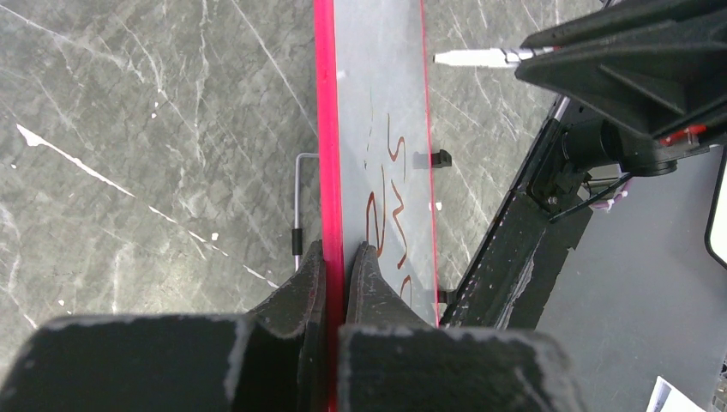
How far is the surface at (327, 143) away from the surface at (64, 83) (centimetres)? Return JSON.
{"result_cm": 31.4}
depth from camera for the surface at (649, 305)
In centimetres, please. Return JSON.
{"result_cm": 54.8}
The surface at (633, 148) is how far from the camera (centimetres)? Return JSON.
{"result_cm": 39.4}
